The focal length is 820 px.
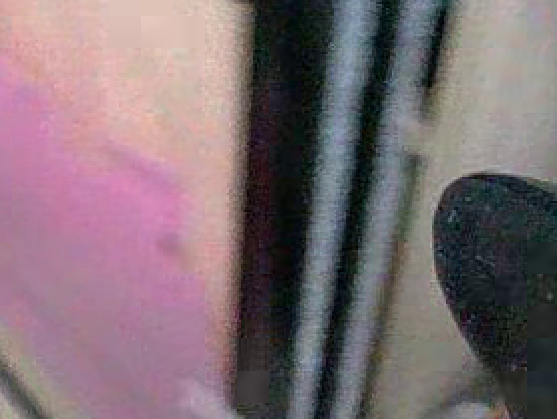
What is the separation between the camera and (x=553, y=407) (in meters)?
0.09

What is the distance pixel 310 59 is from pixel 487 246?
0.23 metres

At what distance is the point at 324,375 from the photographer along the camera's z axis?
0.46 meters

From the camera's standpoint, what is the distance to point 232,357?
0.48 m

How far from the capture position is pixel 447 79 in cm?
46.8

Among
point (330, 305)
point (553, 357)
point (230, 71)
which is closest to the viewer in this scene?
point (553, 357)

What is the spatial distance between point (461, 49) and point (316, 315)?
16.3cm

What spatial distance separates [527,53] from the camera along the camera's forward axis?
0.47m

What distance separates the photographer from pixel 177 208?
43.7 centimetres

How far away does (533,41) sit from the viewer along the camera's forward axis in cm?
47.0

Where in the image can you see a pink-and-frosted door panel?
[23,168]

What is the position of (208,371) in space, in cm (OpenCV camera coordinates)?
(-4.5, 10.0, 51.5)

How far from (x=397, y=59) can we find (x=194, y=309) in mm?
212

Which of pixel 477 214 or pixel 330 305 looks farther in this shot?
pixel 330 305

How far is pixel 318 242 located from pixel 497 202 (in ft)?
0.94

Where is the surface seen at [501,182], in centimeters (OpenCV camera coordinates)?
(2.5, -0.3, 9.8)

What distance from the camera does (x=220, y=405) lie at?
52.6 centimetres
